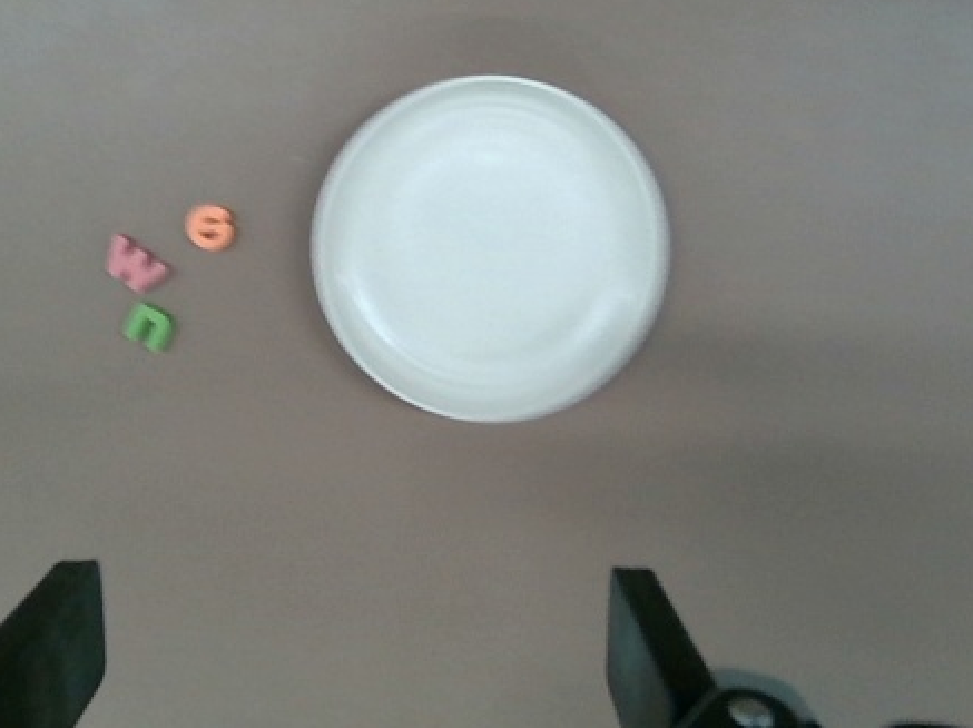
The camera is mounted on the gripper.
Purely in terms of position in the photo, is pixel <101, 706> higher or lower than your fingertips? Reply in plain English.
Pixel <101, 706> is lower in the photo.
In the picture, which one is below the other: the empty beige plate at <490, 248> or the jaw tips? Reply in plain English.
In the picture, the jaw tips are below the empty beige plate at <490, 248>.
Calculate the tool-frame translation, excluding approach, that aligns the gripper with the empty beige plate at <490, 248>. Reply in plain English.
Aligning the claw with the empty beige plate at <490, 248> in the end effector's frame takes 56 mm right and 34 mm up.
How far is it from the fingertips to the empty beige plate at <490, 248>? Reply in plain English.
The distance from the fingertips to the empty beige plate at <490, 248> is 360 mm.
